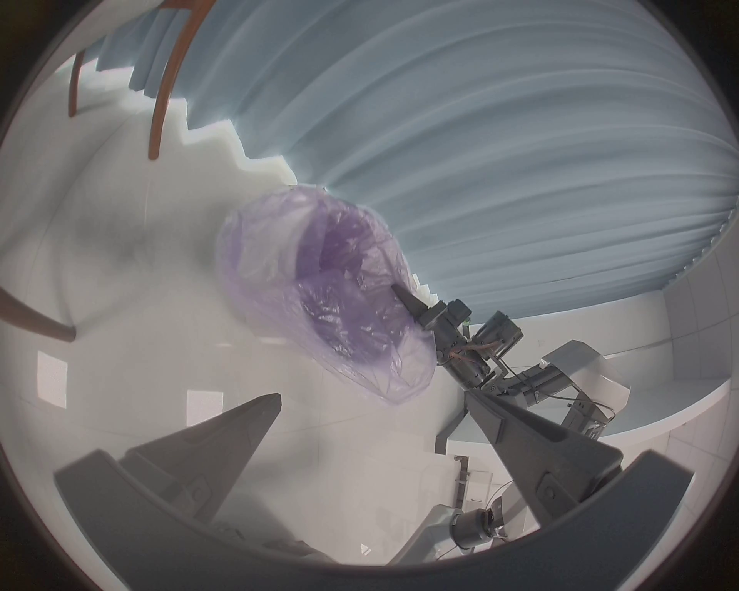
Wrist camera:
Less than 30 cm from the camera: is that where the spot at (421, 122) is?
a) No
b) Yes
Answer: a)
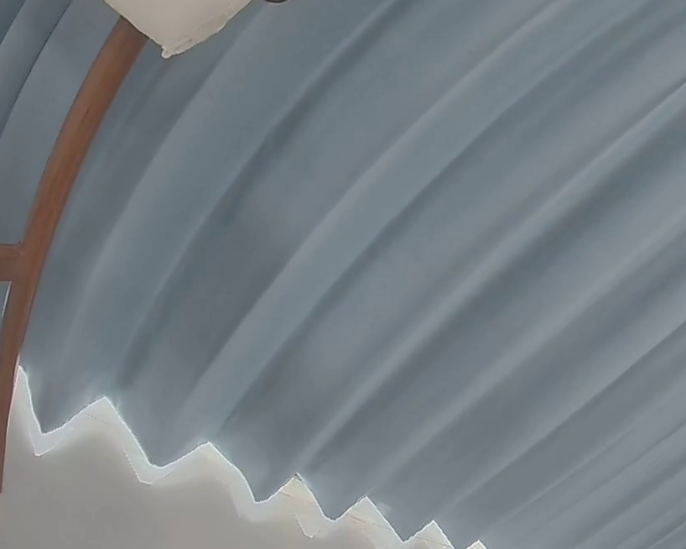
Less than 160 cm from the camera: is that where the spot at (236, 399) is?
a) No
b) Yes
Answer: b)
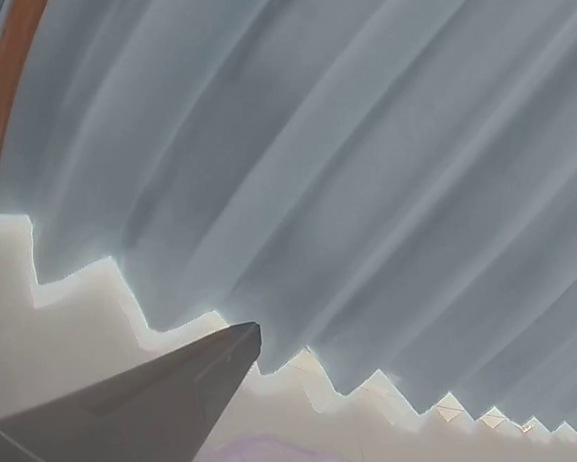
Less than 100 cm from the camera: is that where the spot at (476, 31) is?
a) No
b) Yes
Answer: b)
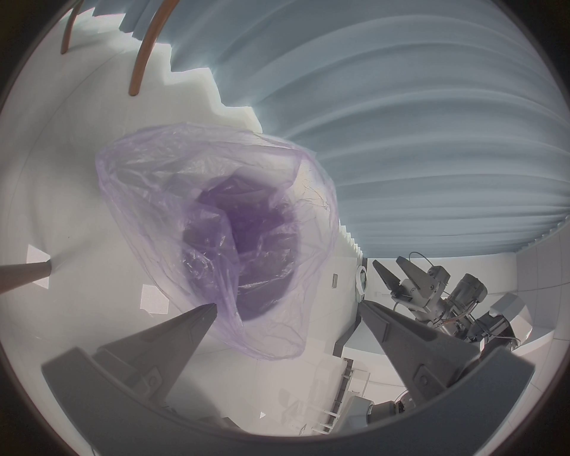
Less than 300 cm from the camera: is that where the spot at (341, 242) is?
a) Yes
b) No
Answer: a)
